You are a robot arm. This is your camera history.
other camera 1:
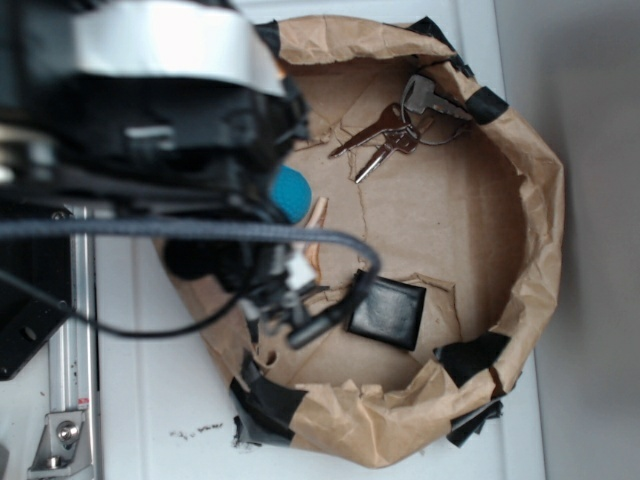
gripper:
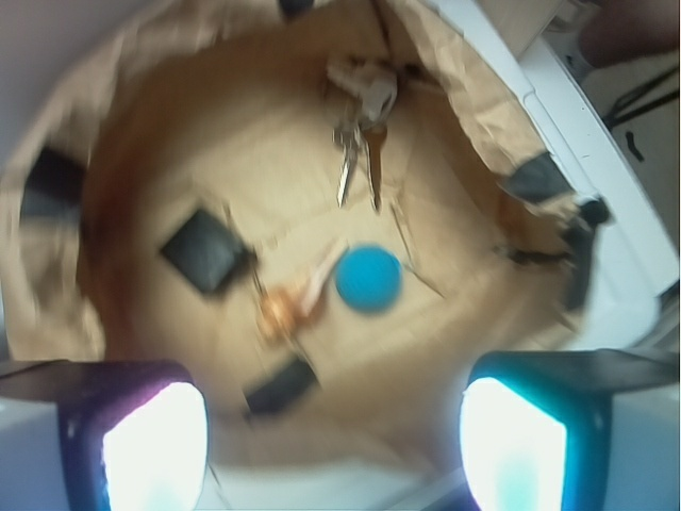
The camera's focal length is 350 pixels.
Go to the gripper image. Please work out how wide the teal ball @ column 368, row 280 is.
Best guess: 40 mm.
